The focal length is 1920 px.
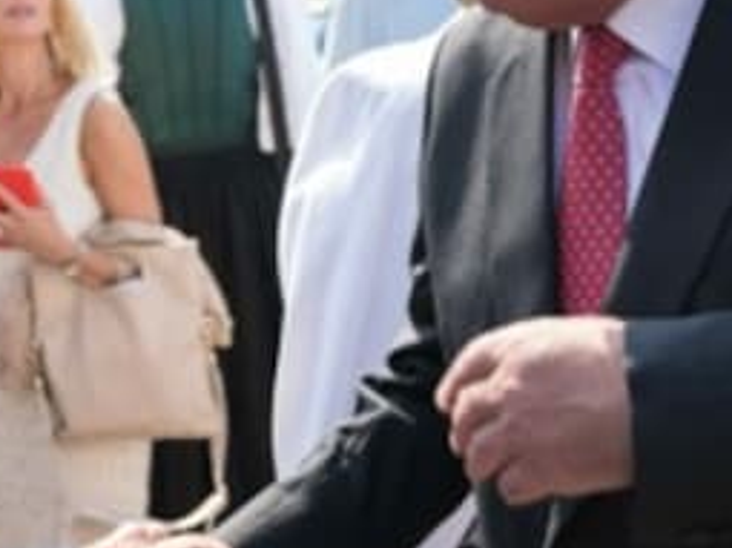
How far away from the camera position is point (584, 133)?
2289 millimetres

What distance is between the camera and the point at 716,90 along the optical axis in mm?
2117

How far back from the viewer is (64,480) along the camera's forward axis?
5.07 meters

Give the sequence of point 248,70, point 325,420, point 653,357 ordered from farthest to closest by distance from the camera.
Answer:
1. point 248,70
2. point 325,420
3. point 653,357

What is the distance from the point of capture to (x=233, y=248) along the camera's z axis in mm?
6156

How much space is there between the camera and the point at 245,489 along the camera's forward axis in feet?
21.3

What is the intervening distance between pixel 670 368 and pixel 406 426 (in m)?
0.85

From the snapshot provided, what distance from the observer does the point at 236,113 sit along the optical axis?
6088mm

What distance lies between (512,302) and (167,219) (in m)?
3.95

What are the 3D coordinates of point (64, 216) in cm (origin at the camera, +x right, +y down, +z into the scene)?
(-80, -15, 505)

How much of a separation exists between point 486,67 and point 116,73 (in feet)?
10.0

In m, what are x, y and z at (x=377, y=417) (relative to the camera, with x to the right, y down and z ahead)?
(0.01, 0.19, 2.60)

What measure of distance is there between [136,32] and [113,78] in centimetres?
80

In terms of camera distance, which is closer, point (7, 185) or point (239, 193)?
point (7, 185)

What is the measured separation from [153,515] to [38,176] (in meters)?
1.62

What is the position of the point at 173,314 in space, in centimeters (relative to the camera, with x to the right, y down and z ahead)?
(-50, 10, 493)

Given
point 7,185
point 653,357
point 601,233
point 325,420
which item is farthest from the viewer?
point 7,185

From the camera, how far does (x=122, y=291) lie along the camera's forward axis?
4.88 meters

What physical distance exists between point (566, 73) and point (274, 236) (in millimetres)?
3847

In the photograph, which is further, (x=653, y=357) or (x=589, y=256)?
(x=589, y=256)

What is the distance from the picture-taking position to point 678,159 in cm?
210

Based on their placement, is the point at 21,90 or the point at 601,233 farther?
the point at 21,90

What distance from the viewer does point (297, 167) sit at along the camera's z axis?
3.80 m
